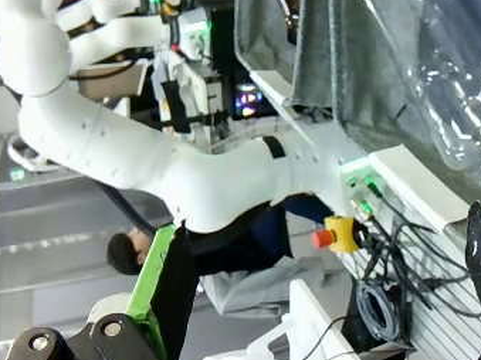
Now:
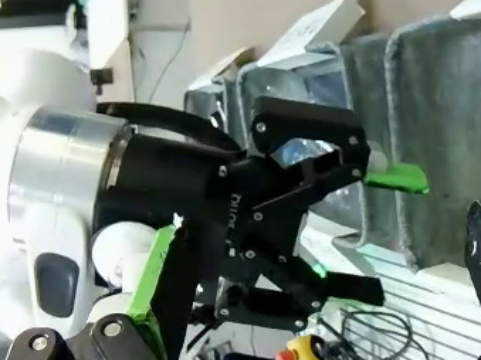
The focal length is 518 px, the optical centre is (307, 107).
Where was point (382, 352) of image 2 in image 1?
[434, 268]
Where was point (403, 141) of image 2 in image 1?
out of view
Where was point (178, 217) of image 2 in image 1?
out of view
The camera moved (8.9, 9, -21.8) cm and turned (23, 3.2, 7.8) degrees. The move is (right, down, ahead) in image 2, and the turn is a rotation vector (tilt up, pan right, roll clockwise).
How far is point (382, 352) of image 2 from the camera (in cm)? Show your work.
Match in image 1: (434, 268)
Lens distortion: too large to triangulate
Depth by eye ≈ 89.7 cm
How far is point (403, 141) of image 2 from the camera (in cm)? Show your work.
Match in image 1: out of view, so can't triangulate
Depth by eye ≈ 45.1 cm
